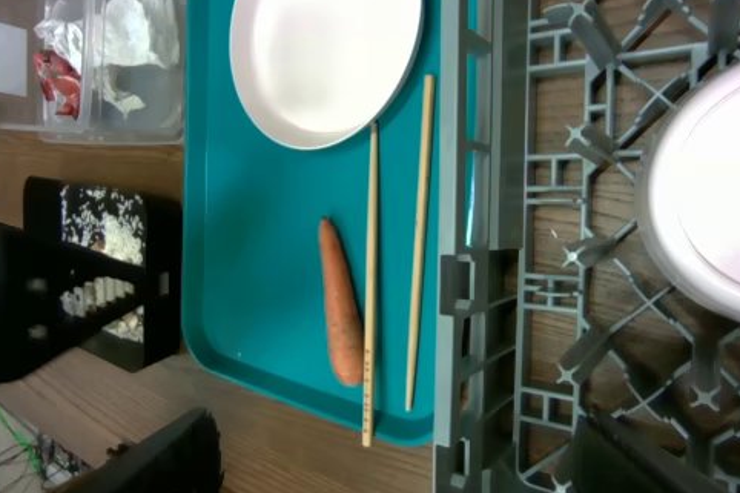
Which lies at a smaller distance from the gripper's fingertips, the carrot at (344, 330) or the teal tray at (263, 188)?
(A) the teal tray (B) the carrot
(B) the carrot
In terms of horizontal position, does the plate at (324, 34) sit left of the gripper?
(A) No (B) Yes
(B) Yes
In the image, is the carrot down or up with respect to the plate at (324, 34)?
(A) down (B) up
(A) down
